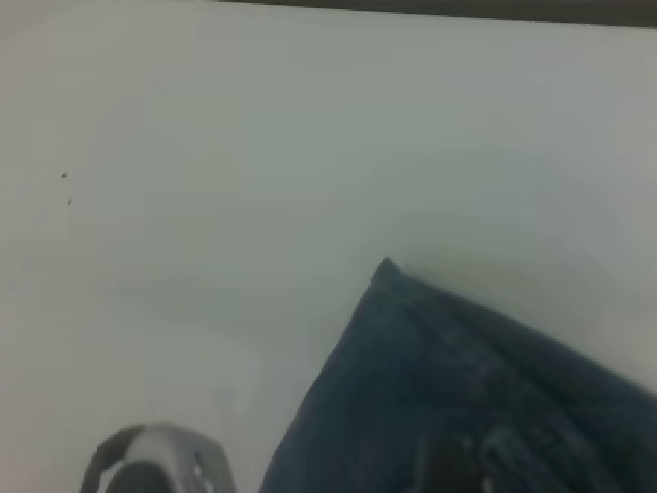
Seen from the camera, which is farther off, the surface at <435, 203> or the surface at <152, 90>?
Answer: the surface at <152, 90>
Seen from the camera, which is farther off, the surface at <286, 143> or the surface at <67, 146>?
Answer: the surface at <67, 146>
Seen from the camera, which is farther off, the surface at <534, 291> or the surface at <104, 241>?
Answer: the surface at <104, 241>
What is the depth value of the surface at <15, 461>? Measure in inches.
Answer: 27.3 in
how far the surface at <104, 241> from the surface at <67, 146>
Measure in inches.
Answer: 4.2 in
